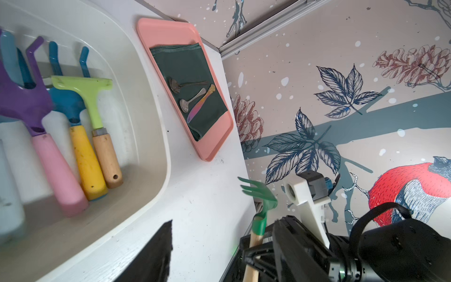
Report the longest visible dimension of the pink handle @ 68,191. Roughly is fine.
~4 in.

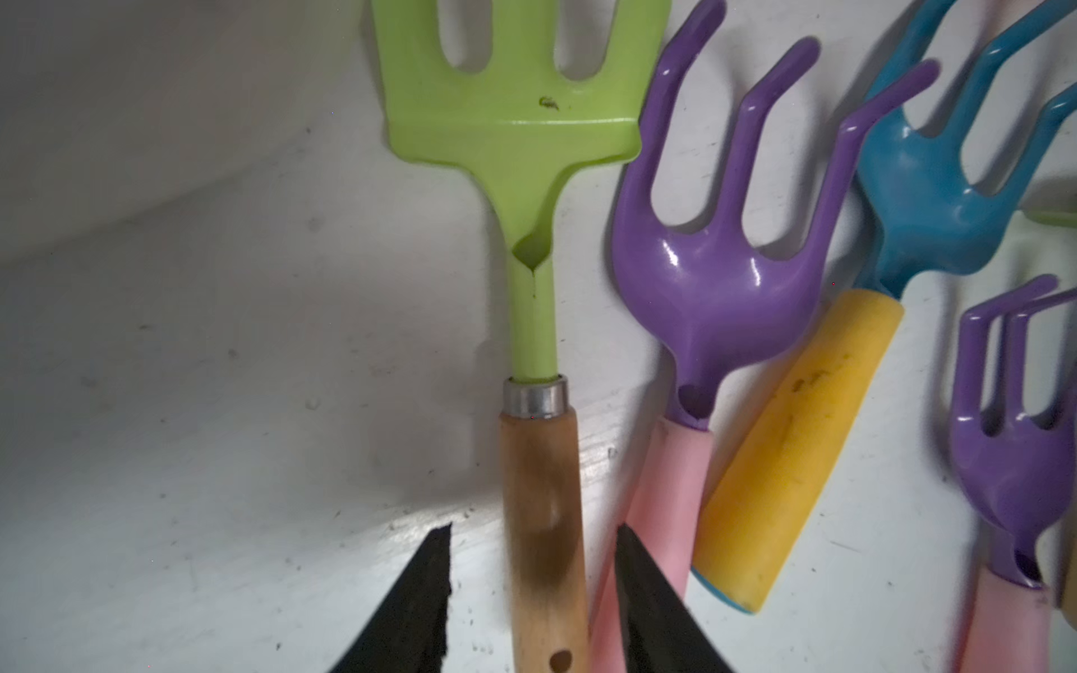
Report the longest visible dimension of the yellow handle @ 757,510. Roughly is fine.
~4 in.

